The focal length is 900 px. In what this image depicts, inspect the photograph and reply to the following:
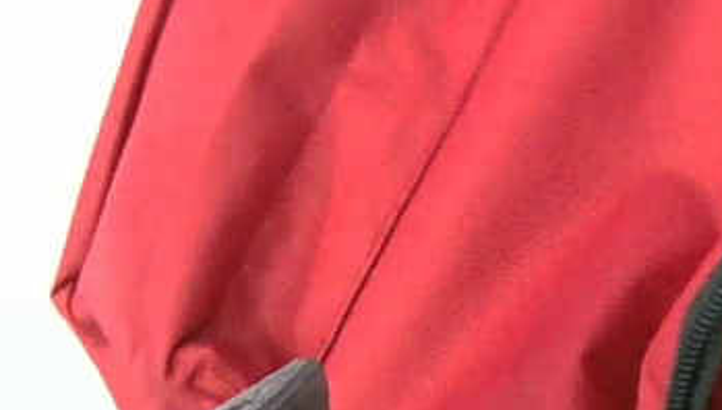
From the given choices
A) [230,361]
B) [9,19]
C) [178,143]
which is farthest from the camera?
[9,19]

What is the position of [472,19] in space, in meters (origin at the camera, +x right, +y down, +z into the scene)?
(0.036, -0.058, 0.284)

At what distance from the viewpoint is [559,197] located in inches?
9.15

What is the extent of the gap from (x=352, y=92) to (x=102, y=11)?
17.53 inches

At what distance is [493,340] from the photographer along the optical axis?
9.03 inches

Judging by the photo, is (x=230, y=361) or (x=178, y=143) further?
(x=178, y=143)

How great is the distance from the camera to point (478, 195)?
0.810 ft

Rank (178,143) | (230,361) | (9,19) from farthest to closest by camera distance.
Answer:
(9,19) > (178,143) > (230,361)

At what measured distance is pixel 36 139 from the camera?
0.713m

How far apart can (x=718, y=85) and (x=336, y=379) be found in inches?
5.21

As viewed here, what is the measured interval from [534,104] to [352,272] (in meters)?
0.073

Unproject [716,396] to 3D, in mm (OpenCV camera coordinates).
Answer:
(71, 38, 168)

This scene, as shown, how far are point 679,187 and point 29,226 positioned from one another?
0.553m

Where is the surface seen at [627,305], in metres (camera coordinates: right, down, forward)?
(0.065, 0.024, 0.209)

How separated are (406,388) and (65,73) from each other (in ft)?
1.767

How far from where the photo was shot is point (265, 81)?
0.316 meters

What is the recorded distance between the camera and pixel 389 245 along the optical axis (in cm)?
26.4

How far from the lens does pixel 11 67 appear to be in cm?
79.0

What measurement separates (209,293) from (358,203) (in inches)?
2.42

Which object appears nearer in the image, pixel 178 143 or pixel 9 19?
pixel 178 143

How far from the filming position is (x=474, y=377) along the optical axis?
229 mm

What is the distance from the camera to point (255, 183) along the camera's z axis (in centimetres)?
30.9
